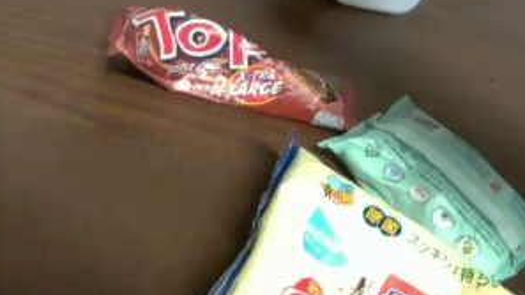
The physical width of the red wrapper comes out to 0.039 m.
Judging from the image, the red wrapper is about 0.157 m long.
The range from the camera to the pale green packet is 0.319 m.
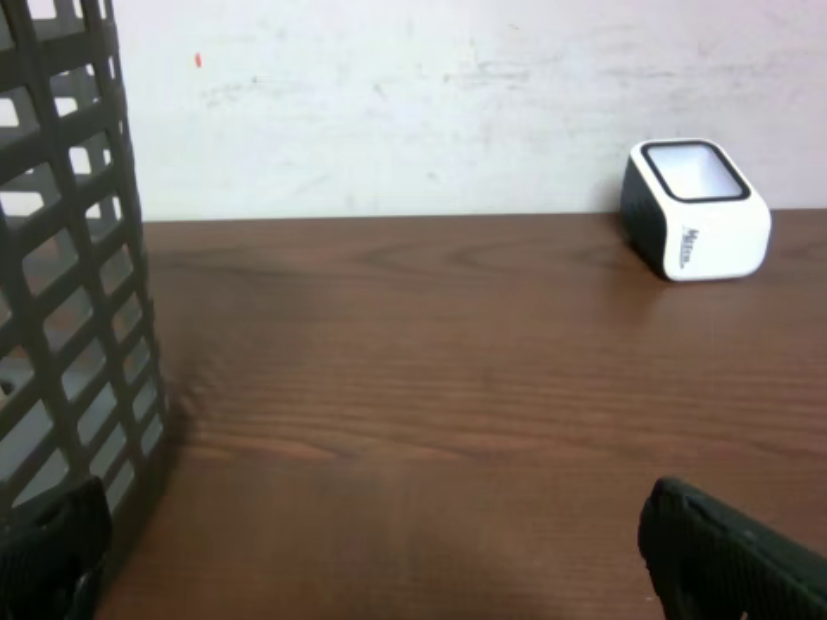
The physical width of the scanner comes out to 0.124 m.
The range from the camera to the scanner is 0.448 m.
